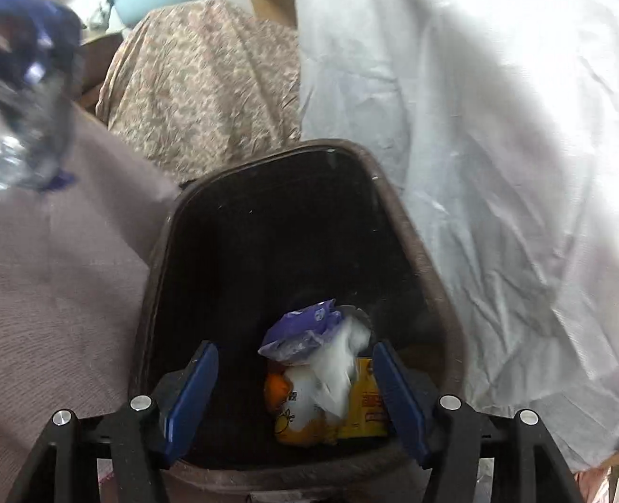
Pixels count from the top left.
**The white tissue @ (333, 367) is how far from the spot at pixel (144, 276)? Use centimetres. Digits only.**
26.1

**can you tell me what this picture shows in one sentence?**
a gripper is held over a dark open bin with a few colorful bits of packaging and something white and crumpled at the bottom, with draped fabric all around it.

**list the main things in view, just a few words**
dark bin, purple wrapper, white tissue, yellow packaging, draped fabric, gripper fingers

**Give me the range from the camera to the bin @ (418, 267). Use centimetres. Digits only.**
17.4

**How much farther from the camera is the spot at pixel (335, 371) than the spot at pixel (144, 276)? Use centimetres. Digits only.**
13.9

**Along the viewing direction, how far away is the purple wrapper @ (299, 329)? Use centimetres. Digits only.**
39.1

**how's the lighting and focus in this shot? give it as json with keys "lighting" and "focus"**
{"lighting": "dim inside the container, brighter on the pale fabric at right", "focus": "a bit soft overall, with the object at the top left blurry"}

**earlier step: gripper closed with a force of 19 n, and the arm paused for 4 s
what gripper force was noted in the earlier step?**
19 n

